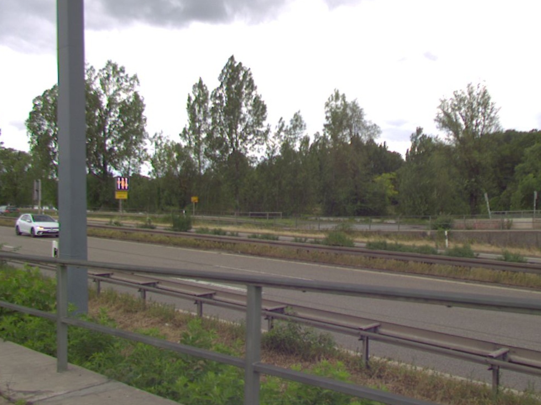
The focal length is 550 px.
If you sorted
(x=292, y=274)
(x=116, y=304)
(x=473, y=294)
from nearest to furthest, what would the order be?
(x=116, y=304) → (x=473, y=294) → (x=292, y=274)

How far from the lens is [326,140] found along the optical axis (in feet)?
209

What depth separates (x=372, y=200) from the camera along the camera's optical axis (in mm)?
56879

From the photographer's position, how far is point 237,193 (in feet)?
227

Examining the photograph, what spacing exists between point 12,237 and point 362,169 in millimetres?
32893

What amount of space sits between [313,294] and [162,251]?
50.9 feet

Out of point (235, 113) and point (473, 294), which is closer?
point (473, 294)

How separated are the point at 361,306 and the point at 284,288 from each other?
3.44 meters

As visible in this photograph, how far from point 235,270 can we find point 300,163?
4398cm

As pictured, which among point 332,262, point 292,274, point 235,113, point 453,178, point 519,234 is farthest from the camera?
point 235,113

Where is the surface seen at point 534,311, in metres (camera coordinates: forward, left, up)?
(13.88, -6.88, -2.77)

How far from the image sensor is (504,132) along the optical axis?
152ft

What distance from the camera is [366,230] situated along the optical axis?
48234 millimetres

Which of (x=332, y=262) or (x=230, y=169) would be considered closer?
(x=332, y=262)

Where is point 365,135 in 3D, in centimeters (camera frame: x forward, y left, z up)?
(5659, -986, 678)

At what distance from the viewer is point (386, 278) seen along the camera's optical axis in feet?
65.7

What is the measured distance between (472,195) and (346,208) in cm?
1683

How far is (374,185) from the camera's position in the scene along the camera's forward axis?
64.9 metres

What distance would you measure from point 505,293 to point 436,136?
3599 centimetres

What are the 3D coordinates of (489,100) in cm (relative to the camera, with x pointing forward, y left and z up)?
(4740, -1932, 878)

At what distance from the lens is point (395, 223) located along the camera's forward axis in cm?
5395

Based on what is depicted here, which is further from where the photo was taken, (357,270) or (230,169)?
(230,169)

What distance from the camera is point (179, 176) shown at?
7504 centimetres
